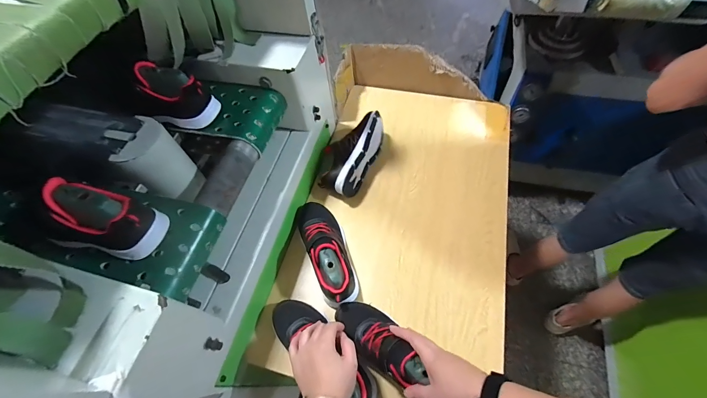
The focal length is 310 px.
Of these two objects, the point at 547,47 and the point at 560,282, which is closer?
the point at 547,47

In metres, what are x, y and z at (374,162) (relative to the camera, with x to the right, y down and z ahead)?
(0.055, -0.097, 0.809)

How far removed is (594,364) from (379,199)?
1.166 meters

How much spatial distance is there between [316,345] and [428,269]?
1.000ft

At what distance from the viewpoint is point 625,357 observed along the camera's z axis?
104.4cm

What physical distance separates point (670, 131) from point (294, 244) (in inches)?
32.19

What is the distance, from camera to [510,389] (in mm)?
398

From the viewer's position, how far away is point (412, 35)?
2.410 metres

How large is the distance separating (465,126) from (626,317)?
841 millimetres

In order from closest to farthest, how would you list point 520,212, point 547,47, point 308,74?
point 308,74
point 547,47
point 520,212

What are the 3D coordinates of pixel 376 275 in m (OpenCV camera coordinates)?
(0.050, 0.166, 0.665)

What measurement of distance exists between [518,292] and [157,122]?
1375 millimetres

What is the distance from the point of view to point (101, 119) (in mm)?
538

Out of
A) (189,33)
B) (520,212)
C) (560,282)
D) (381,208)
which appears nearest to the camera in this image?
(189,33)

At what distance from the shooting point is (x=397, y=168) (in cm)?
80.4

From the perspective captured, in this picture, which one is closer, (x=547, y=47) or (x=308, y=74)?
(x=308, y=74)

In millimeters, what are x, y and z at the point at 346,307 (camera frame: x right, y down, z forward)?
(-13, 208, 587)

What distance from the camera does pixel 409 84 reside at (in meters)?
0.926

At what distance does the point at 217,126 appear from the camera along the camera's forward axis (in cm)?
58.1

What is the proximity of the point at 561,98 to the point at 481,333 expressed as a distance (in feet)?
3.002

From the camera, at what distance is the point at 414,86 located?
923mm

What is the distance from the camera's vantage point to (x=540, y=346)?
1195 mm

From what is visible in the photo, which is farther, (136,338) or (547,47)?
(547,47)
